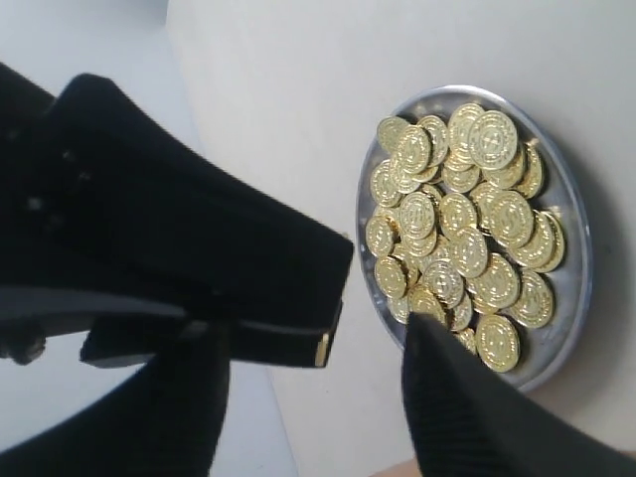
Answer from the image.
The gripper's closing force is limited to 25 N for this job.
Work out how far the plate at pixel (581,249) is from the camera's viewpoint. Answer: 25 cm.
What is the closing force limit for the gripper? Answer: 25 N
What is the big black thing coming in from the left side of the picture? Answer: It looks like part of the gripper that carries the camera.
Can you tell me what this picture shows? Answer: A black gripper reaches in from the left over a pale surface, near a round metal dish filled with gold-coloured coins.
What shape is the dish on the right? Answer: The dish is round.
